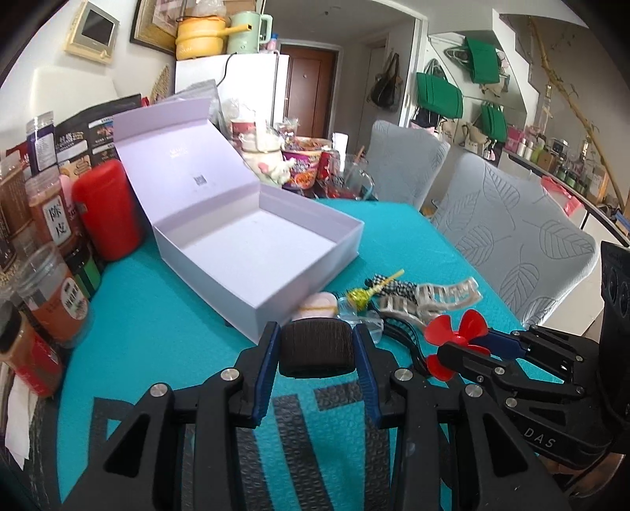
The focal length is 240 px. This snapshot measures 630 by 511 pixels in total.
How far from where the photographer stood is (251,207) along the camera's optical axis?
0.439 m

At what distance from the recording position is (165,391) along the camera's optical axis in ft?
0.203

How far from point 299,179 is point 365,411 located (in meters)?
0.527

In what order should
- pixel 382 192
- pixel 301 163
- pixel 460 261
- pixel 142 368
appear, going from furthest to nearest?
pixel 382 192, pixel 301 163, pixel 460 261, pixel 142 368

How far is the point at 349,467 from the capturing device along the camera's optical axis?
14.6 cm

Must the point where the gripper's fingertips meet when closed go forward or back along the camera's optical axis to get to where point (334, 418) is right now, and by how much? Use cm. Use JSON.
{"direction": "forward", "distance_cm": 5.2}

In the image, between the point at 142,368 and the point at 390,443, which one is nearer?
the point at 390,443

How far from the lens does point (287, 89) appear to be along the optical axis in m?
3.015

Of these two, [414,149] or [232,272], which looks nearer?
[232,272]

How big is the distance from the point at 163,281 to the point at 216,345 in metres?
0.136

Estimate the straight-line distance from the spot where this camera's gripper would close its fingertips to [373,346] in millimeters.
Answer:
42

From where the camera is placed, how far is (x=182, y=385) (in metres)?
0.186

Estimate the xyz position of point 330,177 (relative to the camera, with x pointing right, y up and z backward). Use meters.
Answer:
(0.037, 0.197, -0.514)

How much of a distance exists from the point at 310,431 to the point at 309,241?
0.282 metres

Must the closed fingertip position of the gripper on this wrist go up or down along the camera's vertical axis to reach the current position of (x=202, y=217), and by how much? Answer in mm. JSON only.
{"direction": "up", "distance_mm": 113}

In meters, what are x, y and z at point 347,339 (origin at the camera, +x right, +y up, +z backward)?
(0.016, -0.035, -0.112)

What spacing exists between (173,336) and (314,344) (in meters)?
0.199

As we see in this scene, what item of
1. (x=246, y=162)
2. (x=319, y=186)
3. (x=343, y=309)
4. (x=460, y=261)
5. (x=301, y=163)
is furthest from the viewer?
(x=319, y=186)

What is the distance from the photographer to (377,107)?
6.917ft

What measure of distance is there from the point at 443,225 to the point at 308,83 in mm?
3717

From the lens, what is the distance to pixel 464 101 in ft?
5.082

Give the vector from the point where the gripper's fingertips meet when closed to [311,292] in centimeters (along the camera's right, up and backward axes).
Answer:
(-0.2, 0.3, -15.8)

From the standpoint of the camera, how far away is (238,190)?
15.56 inches

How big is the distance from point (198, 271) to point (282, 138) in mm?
336

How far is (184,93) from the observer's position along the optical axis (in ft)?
1.535

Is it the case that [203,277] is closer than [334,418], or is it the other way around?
[334,418]

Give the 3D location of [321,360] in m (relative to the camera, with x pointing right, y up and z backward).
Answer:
(0.003, -0.043, -0.104)
